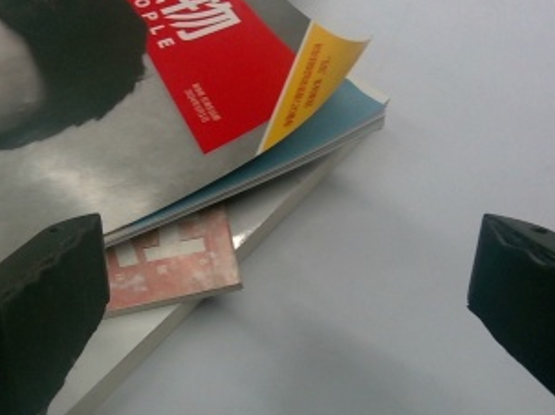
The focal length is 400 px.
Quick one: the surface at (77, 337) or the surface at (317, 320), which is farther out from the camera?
The surface at (317, 320)
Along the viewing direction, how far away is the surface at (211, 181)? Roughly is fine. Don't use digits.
Thirteen centimetres
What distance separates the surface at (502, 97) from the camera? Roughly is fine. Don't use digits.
Twenty-one centimetres
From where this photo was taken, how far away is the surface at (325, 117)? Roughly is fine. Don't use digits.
Fifteen centimetres
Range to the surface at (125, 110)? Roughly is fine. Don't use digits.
Fourteen centimetres
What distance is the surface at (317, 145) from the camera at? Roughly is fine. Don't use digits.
Fifteen centimetres
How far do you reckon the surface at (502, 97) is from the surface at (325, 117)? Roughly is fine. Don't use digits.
Eleven centimetres
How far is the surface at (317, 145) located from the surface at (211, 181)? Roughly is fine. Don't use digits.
Four centimetres
